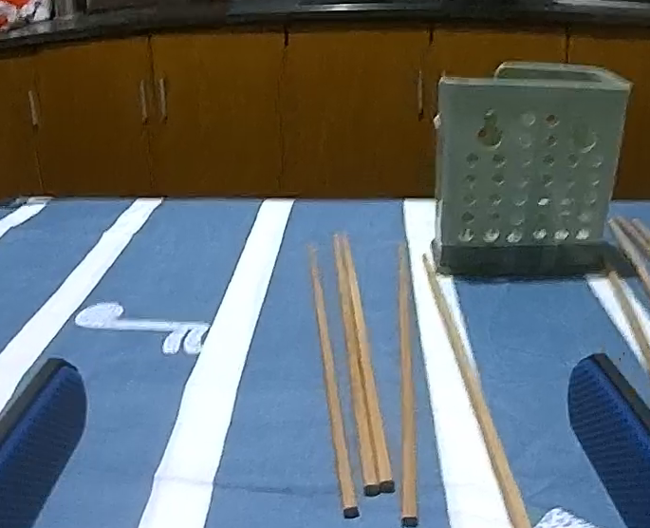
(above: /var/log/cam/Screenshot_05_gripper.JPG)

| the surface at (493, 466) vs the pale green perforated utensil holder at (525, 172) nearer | the surface at (493, 466) |
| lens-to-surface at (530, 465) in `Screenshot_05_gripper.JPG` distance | 253 mm |
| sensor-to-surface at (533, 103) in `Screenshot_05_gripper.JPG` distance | 354 mm |
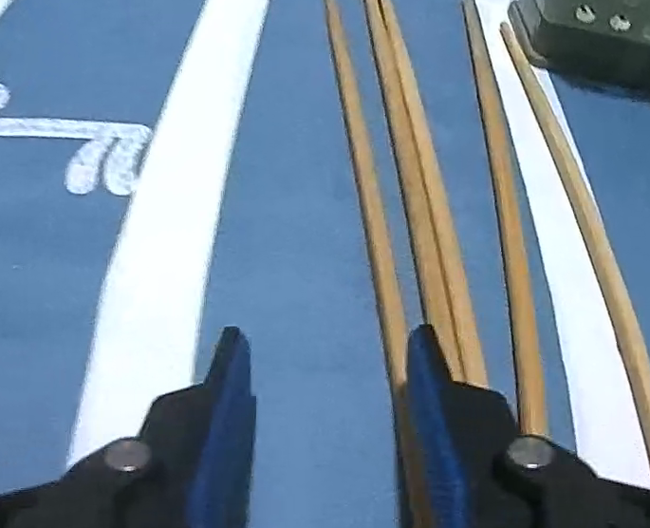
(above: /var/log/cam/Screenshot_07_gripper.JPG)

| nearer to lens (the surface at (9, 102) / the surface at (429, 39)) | the surface at (9, 102) |
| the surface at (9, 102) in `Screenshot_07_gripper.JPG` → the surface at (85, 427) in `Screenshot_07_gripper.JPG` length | 137 mm |
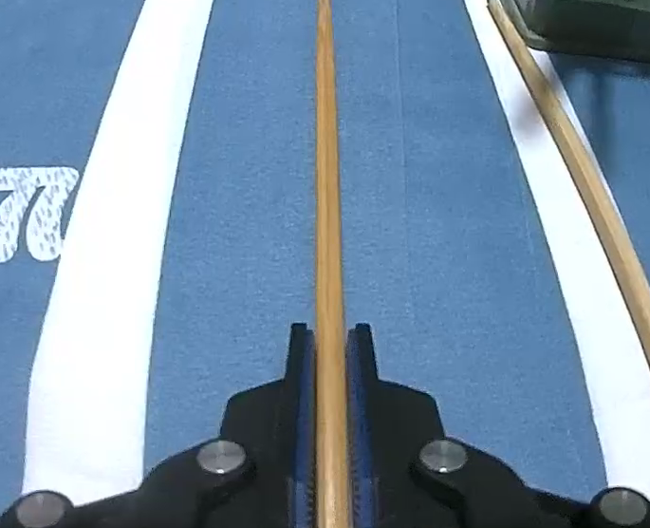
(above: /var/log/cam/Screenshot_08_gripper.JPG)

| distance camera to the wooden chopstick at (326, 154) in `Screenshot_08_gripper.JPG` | 163 mm |
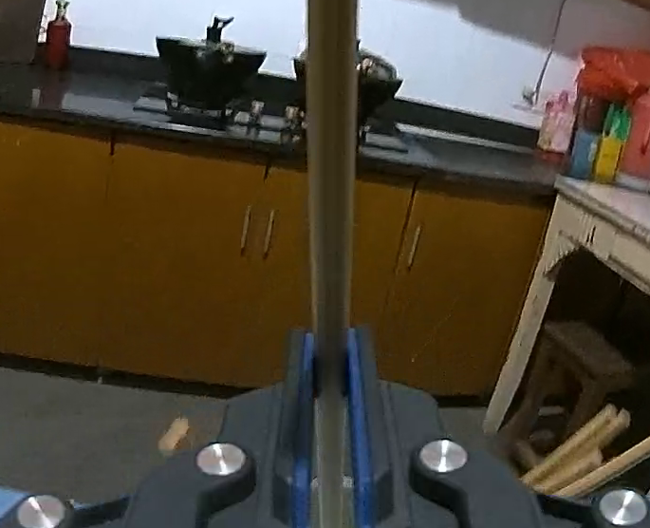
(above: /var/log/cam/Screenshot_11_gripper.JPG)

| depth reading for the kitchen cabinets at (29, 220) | 1343 mm |
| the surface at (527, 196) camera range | 1530 mm |
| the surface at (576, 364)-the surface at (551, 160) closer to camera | the surface at (576, 364) |
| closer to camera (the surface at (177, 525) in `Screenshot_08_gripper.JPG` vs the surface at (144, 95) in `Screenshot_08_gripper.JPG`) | the surface at (177, 525) in `Screenshot_08_gripper.JPG` |
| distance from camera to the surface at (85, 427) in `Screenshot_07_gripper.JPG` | 135 mm |
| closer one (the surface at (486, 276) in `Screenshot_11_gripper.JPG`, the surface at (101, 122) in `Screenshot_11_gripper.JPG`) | the surface at (101, 122) in `Screenshot_11_gripper.JPG` |
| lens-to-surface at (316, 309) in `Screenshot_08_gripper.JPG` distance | 136 mm |
